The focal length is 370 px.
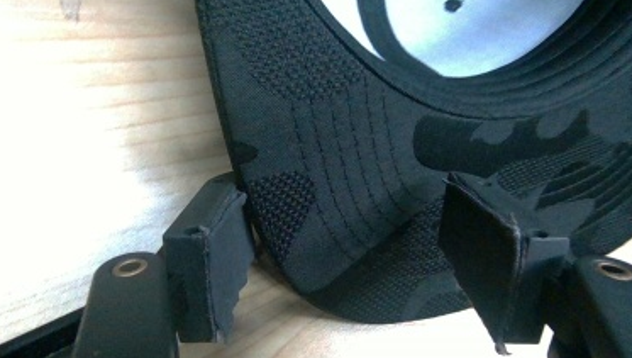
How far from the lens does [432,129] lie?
9.4 cm

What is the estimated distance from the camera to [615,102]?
4.85 inches

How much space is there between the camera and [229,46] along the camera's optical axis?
0.258 feet

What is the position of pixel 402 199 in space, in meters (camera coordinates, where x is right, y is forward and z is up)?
(0.023, 0.096, -0.005)

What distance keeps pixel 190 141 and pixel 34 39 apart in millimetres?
63

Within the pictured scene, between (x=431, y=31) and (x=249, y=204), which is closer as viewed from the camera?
(x=249, y=204)

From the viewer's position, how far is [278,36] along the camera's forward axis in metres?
0.079

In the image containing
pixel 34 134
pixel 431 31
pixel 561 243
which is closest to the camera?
pixel 561 243

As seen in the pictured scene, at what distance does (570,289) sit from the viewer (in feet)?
0.203

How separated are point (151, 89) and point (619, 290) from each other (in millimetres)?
139

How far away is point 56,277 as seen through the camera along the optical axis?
0.095 meters

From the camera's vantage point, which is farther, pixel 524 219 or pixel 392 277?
pixel 392 277

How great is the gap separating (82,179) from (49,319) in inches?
1.57

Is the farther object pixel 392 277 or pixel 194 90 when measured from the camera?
pixel 194 90

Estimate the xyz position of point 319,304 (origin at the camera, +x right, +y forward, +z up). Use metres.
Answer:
(0.001, 0.111, -0.038)

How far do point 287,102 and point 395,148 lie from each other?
2.9 centimetres

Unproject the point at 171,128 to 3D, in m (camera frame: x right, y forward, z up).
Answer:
(-0.050, 0.127, 0.018)

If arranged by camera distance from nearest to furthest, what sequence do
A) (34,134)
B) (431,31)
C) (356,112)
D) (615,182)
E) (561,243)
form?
(561,243) → (356,112) → (34,134) → (615,182) → (431,31)

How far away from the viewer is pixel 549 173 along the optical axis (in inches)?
4.86

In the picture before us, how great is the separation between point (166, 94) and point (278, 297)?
0.268 ft

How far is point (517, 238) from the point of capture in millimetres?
66

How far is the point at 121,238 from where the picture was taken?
0.345 ft

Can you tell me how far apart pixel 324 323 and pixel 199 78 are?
100 millimetres
